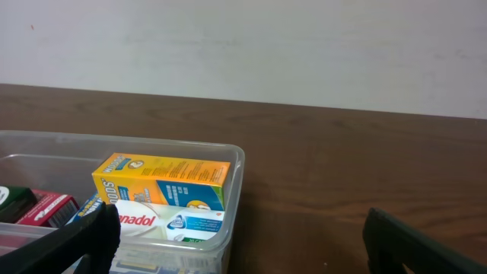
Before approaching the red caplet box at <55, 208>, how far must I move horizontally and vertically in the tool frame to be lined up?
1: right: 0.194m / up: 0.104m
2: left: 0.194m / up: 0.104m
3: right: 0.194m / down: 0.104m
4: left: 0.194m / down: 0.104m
4

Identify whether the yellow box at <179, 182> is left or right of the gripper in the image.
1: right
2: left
2

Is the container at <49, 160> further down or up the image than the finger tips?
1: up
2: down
1

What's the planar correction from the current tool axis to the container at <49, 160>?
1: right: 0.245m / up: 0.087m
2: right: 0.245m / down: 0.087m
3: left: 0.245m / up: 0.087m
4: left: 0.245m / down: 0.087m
4

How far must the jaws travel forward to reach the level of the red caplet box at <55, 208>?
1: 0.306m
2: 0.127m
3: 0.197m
2

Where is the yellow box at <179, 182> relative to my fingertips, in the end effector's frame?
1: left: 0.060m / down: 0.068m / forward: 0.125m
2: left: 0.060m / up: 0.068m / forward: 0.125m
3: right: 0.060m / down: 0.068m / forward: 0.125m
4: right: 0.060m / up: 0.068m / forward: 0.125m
1

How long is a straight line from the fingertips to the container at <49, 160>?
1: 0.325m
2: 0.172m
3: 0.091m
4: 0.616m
1

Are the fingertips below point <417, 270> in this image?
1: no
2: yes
1

